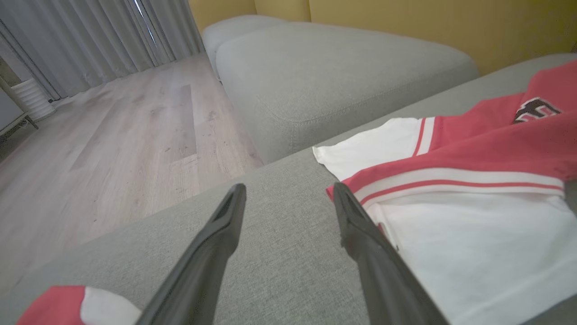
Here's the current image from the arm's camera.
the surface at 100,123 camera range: 162.9 centimetres.
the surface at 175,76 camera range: 219.2 centimetres.
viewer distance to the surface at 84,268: 22.7 centimetres.
